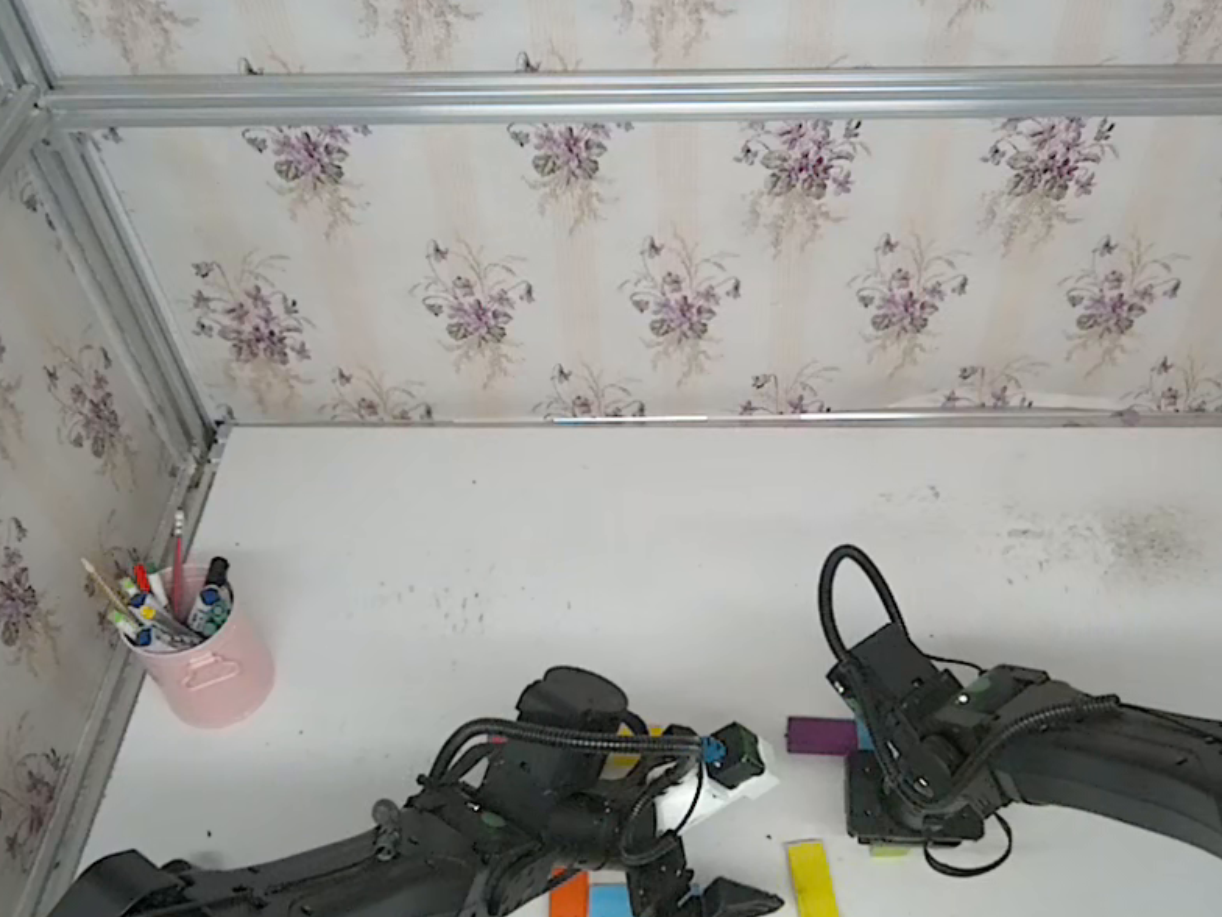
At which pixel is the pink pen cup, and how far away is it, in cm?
(222, 680), 94.8 cm
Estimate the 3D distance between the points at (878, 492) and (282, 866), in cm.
77.5
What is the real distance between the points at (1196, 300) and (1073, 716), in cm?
73.5
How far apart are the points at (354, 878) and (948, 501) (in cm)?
77.9
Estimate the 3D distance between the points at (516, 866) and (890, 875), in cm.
37.2
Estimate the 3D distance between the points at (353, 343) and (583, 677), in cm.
62.6
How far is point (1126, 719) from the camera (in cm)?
61.1
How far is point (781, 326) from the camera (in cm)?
119.4
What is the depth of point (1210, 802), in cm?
52.3
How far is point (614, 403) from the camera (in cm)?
126.0
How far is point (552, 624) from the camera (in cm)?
107.7
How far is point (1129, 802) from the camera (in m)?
0.587
